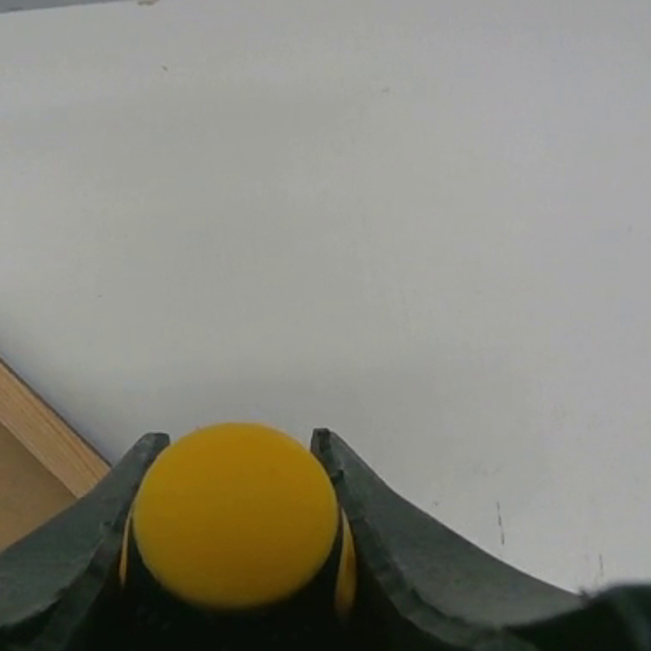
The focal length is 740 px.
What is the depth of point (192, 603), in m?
0.086
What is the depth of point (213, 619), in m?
0.086
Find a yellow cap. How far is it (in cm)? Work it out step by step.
Location: (233, 518)
Endpoints: (139, 548), (330, 484)
Apparent size = √((330 - 139)² + (548 - 484)²) = 201 px
True size ≈ 2.5 cm
Depth = focal length × true size / apparent size = 740 × 2.5 / 201 = 9.2 cm
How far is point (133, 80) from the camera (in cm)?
32.9
